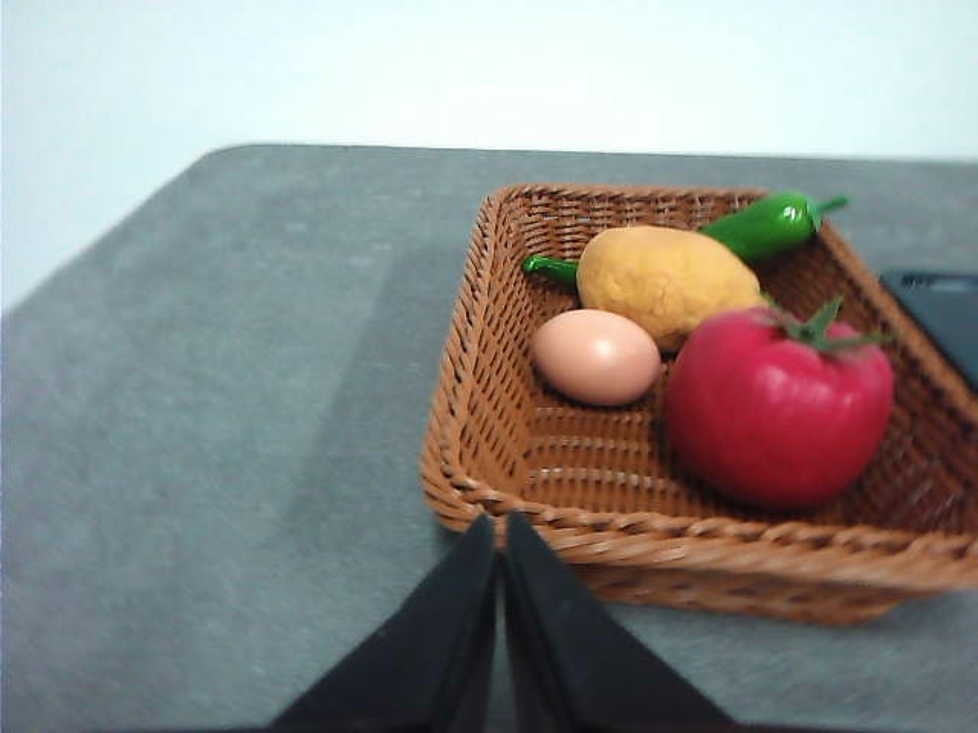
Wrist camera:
Between the egg and the tomato at (780, 403), the tinier object in reality is the egg.
Sliding the basket at (592, 474) over to the egg would move it in the image in this vertical direction: up.
The direction the tomato at (780, 403) must move sideways to be horizontally centred in the image is left.
